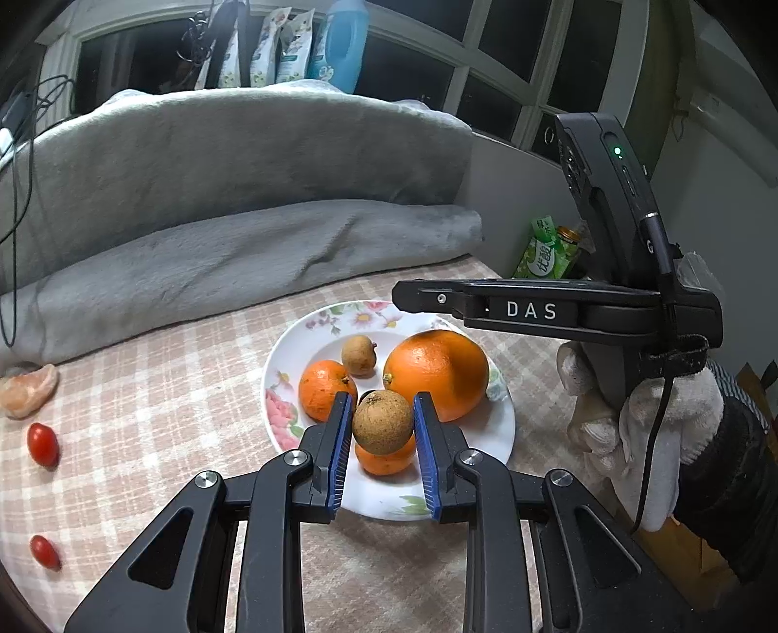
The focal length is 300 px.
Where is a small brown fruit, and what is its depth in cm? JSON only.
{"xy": [382, 425], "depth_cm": 10.9}
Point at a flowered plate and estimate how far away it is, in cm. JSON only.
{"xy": [395, 497], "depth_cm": 14.8}
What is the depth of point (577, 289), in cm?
8.9
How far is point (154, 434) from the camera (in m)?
0.154
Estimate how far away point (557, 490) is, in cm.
6.1
